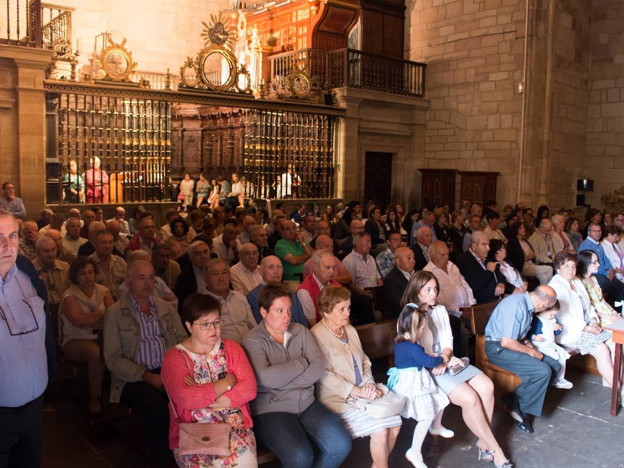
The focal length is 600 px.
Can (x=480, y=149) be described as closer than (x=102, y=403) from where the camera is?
No

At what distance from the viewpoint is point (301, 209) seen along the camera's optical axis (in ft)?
31.8

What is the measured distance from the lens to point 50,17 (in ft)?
42.0

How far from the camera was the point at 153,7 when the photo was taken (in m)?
15.9

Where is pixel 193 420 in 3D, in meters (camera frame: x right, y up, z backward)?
(-0.55, -0.88, -2.86)

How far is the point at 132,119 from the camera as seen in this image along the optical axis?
33.8 feet

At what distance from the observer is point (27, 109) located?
29.3 feet

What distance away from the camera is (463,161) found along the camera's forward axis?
43.7 feet

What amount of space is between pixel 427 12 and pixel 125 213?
28.3 feet

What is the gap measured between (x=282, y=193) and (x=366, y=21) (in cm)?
495

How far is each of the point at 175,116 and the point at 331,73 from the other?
14.3 feet

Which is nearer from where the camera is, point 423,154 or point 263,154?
point 263,154

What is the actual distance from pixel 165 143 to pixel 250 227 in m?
5.00

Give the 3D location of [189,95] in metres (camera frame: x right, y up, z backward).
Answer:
(-2.12, 2.41, -10.51)

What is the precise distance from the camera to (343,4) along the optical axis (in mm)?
13493

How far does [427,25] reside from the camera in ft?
46.0

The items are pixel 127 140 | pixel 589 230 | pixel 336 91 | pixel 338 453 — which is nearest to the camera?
pixel 338 453

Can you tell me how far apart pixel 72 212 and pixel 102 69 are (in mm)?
3600

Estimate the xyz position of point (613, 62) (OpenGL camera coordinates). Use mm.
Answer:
(6202, 3534, -12136)

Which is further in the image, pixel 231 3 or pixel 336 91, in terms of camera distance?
pixel 231 3

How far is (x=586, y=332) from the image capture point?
448 centimetres

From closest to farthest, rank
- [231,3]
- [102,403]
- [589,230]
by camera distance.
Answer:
1. [102,403]
2. [589,230]
3. [231,3]

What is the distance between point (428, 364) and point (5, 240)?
228 cm
